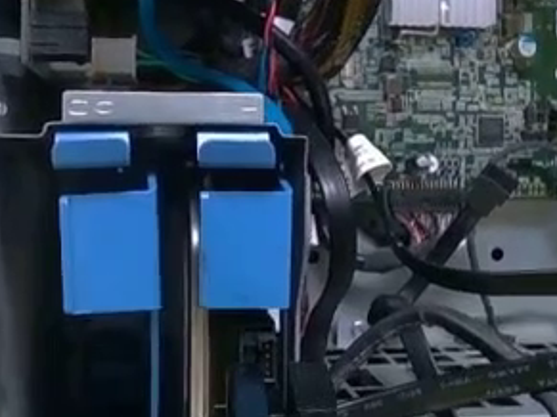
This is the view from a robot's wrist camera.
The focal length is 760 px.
- How far away from the viewer does the surface at [335, 25] sit? (Unit: inches) A rough figure will do. Just the number.
= 9
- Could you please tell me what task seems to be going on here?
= It looks like someone or a robot is working inside an opened computer, perhaps to service or take apart its components.
- Range to the spot at [245, 251]? (Unit: inches) A rough figure will do. Just the number.
= 7
- Which of the surface at [209, 115] and the surface at [542, 291] is at the greater distance from the camera?
= surface at [542, 291]
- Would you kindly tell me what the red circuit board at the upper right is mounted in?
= The circuit board at the upper right is actually green, and it appears to be mounted inside a computer case.
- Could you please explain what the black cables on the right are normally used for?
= Cables like these normally carry power or data between the parts of a computer.
